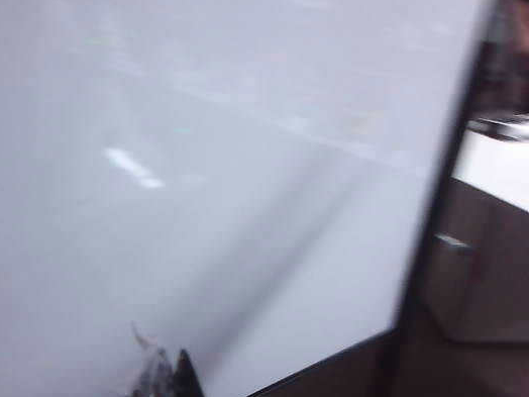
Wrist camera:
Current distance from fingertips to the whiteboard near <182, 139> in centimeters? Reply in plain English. The whiteboard near <182, 139> is located 35.6cm from the end effector's fingertips.
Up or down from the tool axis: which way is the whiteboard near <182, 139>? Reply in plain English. For pointing at the whiteboard near <182, 139>, the required vertical shift in the gripper frame is down.
